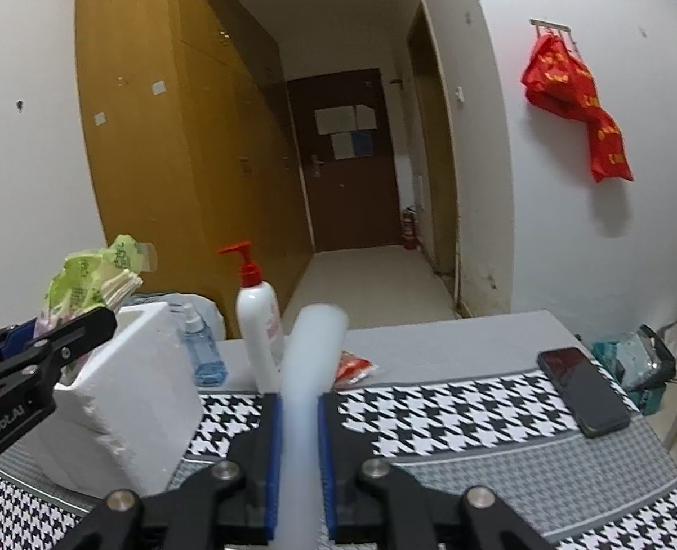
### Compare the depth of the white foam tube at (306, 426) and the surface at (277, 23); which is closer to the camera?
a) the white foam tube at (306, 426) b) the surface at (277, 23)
a

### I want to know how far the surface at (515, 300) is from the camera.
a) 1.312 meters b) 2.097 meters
a

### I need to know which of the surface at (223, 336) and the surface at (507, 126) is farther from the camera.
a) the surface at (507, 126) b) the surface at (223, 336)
b

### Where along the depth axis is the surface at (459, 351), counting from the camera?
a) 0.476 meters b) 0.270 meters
a

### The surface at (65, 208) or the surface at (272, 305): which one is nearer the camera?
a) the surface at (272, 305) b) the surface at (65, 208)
a

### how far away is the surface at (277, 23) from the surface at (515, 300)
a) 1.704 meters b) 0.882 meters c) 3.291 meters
c

